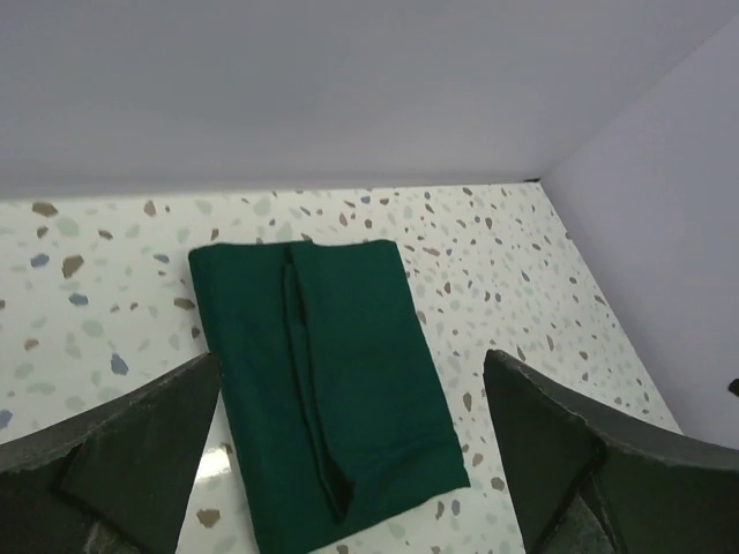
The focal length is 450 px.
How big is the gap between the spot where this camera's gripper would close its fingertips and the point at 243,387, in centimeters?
30.6

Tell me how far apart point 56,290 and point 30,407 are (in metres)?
0.107

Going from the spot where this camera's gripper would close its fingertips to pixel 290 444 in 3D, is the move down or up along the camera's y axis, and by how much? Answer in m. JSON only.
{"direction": "down", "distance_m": 0.130}

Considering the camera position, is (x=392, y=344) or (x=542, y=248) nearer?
(x=392, y=344)

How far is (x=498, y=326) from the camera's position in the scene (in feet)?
2.192

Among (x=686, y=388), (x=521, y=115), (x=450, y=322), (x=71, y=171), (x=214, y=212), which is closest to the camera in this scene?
(x=71, y=171)

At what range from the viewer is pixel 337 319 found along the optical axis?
49.8 centimetres

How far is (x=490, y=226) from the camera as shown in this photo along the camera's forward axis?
770 millimetres

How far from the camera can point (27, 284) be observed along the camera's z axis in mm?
402

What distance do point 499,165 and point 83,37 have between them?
652mm

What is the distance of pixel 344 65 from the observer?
45.4 centimetres

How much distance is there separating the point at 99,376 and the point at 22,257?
0.134 metres

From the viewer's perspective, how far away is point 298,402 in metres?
0.446

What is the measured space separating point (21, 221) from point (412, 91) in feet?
1.412

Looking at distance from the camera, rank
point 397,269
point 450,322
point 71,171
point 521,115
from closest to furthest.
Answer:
point 71,171, point 397,269, point 450,322, point 521,115

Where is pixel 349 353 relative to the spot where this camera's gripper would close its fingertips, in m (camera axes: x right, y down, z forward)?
(-0.022, 0.055, 0.340)

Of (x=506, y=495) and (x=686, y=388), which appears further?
(x=686, y=388)

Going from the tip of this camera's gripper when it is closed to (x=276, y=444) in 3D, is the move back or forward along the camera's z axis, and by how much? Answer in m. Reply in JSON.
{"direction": "forward", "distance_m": 0.266}

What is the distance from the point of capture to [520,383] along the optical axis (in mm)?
112

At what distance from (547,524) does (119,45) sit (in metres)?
0.420

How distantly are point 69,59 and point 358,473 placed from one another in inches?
16.94

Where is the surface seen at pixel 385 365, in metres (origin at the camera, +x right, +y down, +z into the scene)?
(0.009, 0.095, 0.507)

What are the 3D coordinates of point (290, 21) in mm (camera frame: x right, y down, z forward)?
(-75, -223, 384)

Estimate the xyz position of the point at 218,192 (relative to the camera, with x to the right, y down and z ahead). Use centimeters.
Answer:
(-19.2, -10.8, 54.5)

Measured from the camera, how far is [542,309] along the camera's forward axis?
2.408 ft

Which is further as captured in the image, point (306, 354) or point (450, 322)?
point (450, 322)

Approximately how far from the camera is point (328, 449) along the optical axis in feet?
1.417
